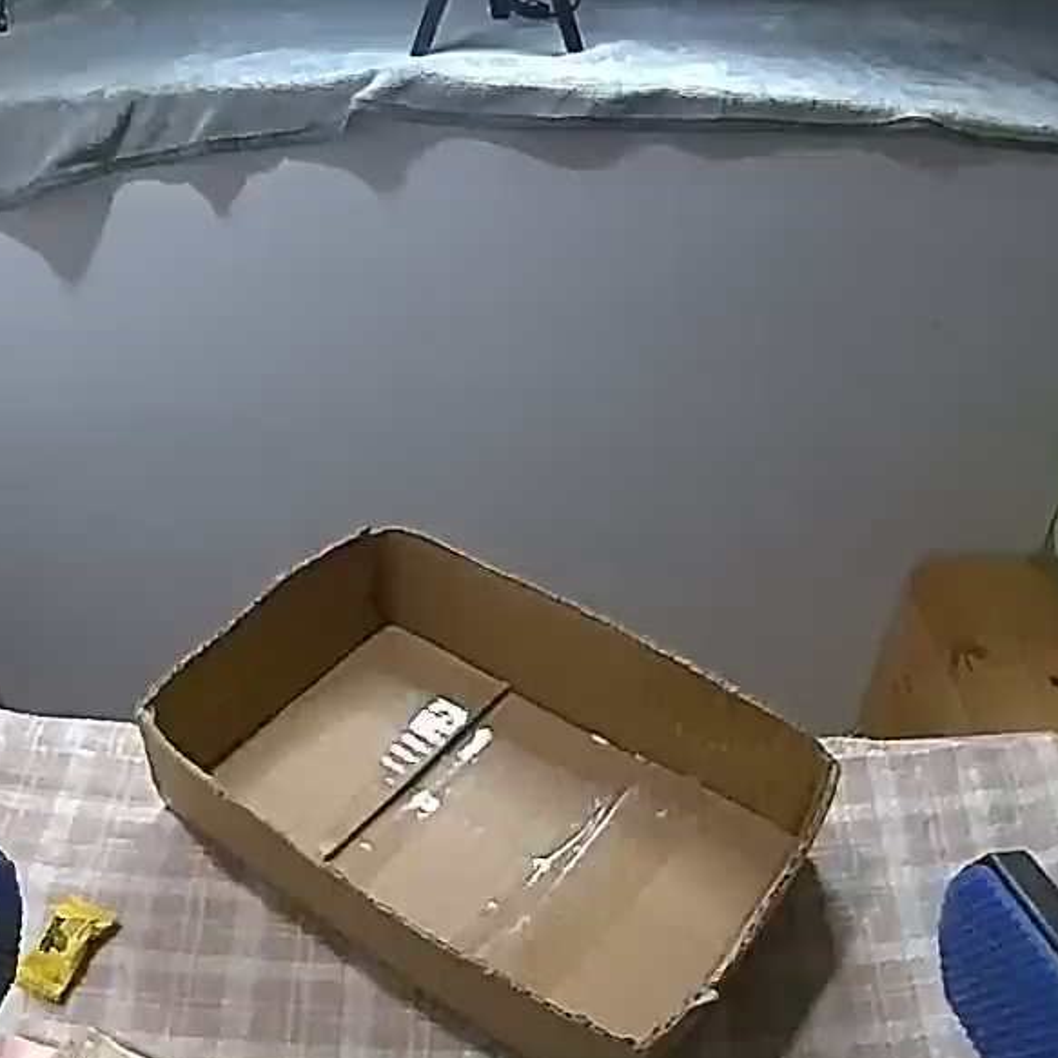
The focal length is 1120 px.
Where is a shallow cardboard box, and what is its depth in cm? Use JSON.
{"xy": [469, 775], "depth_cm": 50.4}
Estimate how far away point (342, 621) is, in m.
0.557
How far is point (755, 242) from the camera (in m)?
0.812
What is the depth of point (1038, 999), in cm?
8.9
